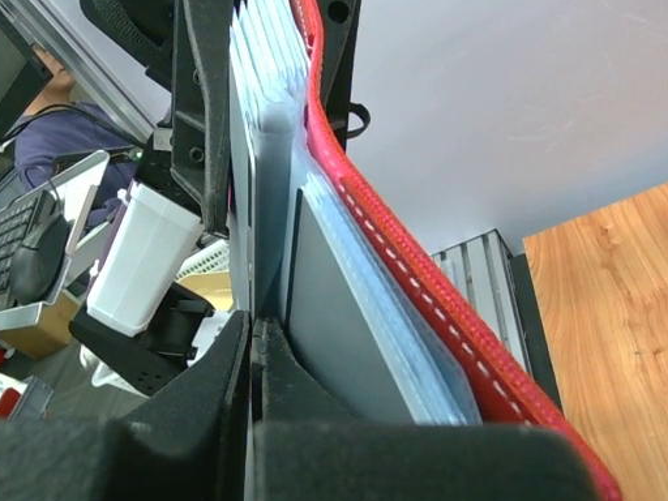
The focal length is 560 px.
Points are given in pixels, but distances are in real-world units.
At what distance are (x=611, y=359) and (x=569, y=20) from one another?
1.100 feet

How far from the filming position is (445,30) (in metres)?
0.604

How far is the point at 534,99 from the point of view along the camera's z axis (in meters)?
0.641

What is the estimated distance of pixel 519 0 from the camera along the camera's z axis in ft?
1.904

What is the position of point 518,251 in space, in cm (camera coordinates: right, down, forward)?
(24.1, 0.1, 76.7)

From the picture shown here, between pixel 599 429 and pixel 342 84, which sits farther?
pixel 599 429

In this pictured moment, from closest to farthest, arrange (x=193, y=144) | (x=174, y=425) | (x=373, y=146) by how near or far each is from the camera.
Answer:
(x=174, y=425) < (x=193, y=144) < (x=373, y=146)

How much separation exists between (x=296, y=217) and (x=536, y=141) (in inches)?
24.18

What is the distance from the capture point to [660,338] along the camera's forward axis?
1.711 feet

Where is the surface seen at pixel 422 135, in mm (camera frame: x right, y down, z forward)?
(103, -137, 679)

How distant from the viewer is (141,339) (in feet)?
1.571

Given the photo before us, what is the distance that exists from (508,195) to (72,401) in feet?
10.464

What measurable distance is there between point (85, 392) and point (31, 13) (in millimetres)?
3020

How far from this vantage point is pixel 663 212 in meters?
0.625

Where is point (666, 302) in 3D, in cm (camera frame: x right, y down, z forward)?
(30.3, 4.7, 54.4)

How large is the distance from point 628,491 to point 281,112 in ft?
1.499

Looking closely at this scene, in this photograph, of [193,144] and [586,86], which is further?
[586,86]

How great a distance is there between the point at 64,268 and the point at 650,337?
0.544 metres

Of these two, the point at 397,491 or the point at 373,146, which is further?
the point at 373,146

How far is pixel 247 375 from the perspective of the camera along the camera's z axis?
0.102m

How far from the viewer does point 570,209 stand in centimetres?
72.1

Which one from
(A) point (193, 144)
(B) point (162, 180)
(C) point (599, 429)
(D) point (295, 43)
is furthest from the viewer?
(C) point (599, 429)

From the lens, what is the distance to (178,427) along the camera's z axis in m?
0.074
